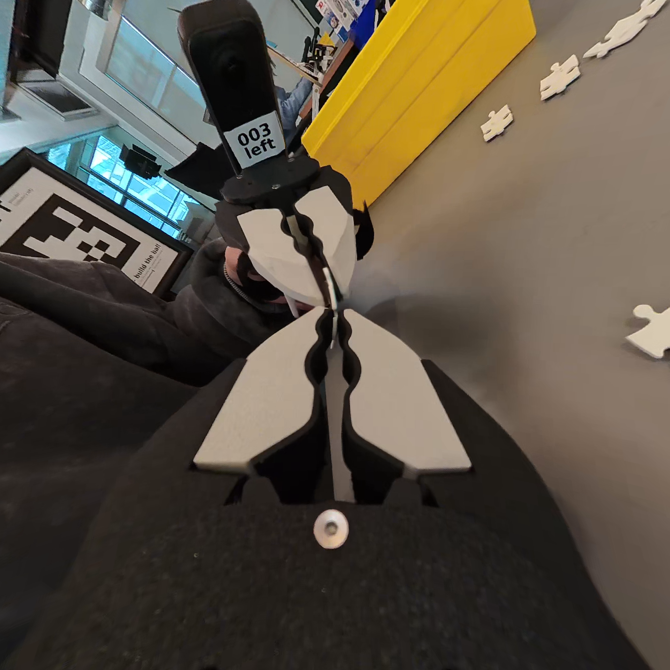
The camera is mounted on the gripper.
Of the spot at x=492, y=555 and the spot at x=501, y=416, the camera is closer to the spot at x=492, y=555.
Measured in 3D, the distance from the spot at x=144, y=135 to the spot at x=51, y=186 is 4.878 m.
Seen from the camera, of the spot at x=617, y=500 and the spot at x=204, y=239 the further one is the spot at x=204, y=239.
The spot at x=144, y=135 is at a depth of 4.027 m.
